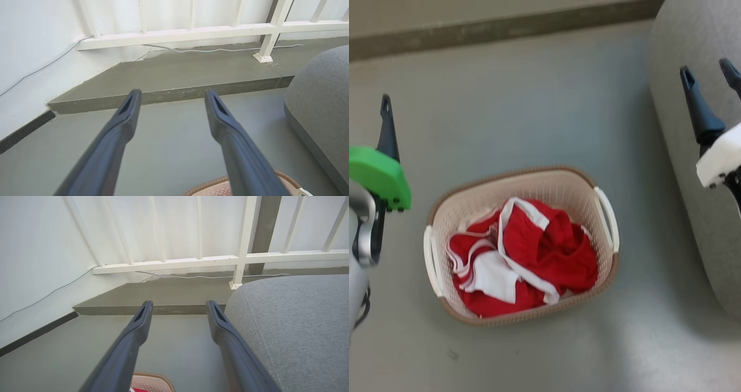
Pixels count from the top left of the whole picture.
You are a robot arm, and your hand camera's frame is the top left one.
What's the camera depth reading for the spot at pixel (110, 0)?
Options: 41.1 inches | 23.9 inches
23.9 inches
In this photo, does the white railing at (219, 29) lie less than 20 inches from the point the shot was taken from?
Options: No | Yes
No
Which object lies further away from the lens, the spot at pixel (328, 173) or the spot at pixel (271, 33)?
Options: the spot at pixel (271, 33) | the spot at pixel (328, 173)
the spot at pixel (271, 33)
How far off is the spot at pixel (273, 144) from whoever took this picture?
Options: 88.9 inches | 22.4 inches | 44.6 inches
22.4 inches
